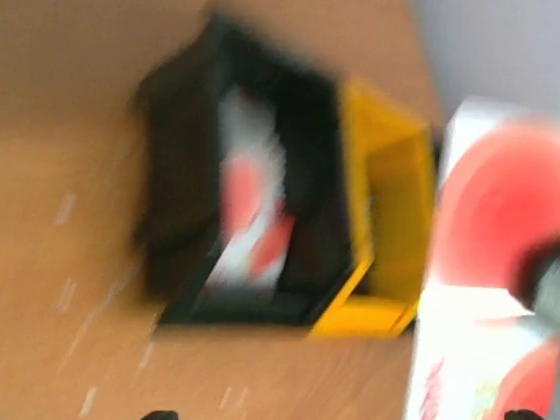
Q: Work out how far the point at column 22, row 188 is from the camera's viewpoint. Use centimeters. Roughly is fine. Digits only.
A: 28
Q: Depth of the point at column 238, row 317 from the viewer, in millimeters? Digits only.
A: 314
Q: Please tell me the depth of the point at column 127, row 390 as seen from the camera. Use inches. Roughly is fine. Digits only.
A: 12
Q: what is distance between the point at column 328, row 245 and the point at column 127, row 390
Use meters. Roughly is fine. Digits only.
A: 0.15
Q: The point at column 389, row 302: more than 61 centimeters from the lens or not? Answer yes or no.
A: no
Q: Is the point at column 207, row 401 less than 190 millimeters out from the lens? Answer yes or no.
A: no
